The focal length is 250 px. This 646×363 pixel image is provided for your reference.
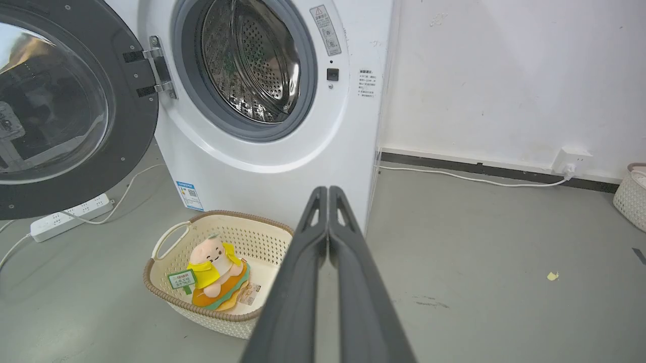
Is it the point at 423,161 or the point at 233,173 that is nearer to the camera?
the point at 233,173

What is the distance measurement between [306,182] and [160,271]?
376 mm

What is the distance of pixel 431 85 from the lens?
0.888m

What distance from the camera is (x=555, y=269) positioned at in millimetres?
639

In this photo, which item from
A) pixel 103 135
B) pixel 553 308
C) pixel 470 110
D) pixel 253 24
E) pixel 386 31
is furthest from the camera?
pixel 470 110

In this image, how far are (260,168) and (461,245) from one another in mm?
624

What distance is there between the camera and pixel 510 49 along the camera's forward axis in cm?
75.9

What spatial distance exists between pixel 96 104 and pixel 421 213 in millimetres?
902

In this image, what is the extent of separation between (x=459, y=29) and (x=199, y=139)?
33.75 inches

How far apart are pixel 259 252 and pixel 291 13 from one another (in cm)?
55.6

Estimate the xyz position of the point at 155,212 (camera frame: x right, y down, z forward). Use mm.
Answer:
(-592, 123, 870)

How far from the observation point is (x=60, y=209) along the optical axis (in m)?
0.499

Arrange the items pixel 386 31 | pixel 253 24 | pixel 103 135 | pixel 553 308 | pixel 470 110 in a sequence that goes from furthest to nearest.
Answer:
1. pixel 470 110
2. pixel 253 24
3. pixel 553 308
4. pixel 103 135
5. pixel 386 31

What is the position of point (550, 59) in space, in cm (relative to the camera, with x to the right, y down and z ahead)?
(71.8, -36.9, 74.0)

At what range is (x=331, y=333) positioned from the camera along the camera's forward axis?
0.525 meters

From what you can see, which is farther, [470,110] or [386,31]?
[470,110]

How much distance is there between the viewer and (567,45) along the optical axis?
2.317ft

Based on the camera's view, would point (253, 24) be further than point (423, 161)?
No

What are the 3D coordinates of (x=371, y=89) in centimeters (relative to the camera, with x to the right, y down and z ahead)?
(8.9, -15.7, 43.9)

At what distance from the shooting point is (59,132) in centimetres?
43.5

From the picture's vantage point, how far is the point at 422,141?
1.010 m

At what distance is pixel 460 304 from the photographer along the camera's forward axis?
580 millimetres

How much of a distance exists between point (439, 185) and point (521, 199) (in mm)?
281
